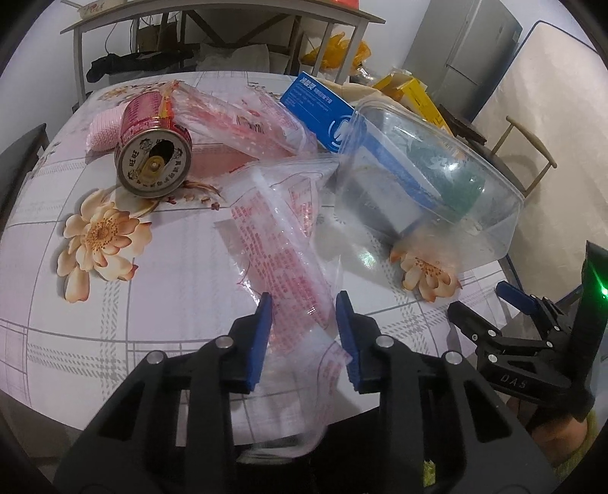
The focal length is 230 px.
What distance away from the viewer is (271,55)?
97.6 centimetres

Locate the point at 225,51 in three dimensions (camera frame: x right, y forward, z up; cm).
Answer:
(-42.6, 87.8, 101.2)

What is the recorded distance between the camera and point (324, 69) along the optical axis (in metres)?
1.28

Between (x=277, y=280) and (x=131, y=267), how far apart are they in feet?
0.32

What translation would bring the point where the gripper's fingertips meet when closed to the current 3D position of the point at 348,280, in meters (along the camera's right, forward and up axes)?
(0.030, 0.027, 0.008)

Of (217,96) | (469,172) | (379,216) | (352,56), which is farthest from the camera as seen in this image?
(352,56)

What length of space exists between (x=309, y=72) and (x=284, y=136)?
1.53m

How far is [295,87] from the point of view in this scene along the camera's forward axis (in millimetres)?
220

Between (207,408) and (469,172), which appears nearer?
(207,408)

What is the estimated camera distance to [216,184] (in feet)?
0.60

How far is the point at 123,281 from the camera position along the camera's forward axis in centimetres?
11.4

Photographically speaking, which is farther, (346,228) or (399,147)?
(346,228)

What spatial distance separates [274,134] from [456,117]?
153.7cm

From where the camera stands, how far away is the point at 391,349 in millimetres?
71

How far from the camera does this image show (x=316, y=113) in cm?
20.8

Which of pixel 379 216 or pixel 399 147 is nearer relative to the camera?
pixel 399 147

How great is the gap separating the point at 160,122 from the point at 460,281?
28.3 centimetres

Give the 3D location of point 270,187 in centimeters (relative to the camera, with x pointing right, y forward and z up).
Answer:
(-2.2, 14.3, 3.4)

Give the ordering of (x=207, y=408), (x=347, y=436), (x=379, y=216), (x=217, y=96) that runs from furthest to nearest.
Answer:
1. (x=217, y=96)
2. (x=379, y=216)
3. (x=347, y=436)
4. (x=207, y=408)

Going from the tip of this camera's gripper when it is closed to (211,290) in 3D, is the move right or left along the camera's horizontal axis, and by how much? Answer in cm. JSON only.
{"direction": "left", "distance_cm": 5.5}

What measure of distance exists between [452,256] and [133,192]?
0.864 feet

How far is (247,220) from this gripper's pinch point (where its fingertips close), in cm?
6.2

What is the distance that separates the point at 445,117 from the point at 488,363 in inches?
61.49

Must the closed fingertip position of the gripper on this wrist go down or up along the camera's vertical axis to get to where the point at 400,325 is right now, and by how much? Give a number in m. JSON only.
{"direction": "down", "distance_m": 0.023}

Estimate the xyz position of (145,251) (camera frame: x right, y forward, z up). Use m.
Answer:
(-0.107, 0.130, -0.006)

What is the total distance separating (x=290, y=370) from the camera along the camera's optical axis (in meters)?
0.11

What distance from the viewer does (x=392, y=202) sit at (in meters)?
0.16
